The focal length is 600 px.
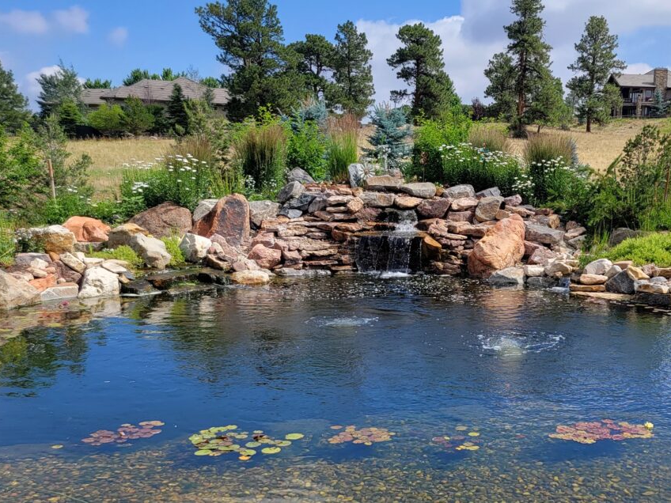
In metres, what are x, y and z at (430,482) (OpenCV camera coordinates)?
(0.58, 1.41, 3.66)

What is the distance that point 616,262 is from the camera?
953 centimetres

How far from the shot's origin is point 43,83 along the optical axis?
2062 inches

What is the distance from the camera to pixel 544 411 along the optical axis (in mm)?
4721

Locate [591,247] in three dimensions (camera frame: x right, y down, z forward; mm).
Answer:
(4712, -80, 11084)

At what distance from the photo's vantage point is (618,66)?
40902 mm

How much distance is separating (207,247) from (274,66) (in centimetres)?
2165

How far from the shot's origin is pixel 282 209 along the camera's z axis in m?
13.3

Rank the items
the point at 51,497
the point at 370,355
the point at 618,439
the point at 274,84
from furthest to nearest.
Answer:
the point at 274,84 > the point at 370,355 > the point at 618,439 > the point at 51,497

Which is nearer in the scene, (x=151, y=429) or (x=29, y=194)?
(x=151, y=429)

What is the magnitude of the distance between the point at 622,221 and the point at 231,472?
388 inches

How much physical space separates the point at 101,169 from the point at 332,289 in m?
12.0

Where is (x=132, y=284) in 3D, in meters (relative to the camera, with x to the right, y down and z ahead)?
(-3.24, 0.52, 9.48)

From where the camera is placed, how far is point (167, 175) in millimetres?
12736

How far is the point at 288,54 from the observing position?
30.9 m

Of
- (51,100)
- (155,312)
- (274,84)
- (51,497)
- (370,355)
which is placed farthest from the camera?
(51,100)

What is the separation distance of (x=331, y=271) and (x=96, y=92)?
4833 centimetres

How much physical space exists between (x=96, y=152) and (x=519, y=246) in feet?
61.2

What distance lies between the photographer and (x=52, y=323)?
7.57 metres

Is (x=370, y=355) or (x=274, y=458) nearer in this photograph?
(x=274, y=458)

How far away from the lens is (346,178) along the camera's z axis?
1516cm

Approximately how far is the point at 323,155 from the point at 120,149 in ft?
42.4

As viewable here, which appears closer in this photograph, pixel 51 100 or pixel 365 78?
pixel 365 78
